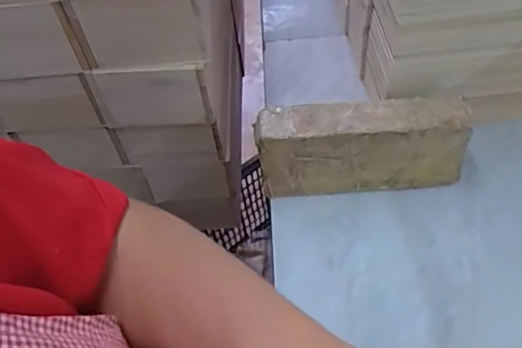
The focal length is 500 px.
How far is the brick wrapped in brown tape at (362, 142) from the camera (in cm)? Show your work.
Opposite edges: (256, 149), (471, 134)
Real span ~ 22.5 cm
Span in the image = sqrt((471 - 256)**2 + (149 - 134)**2) = 216 px
Depth = focal length * real span / span in the image = 500 * 22.5 / 216 = 52.1 cm
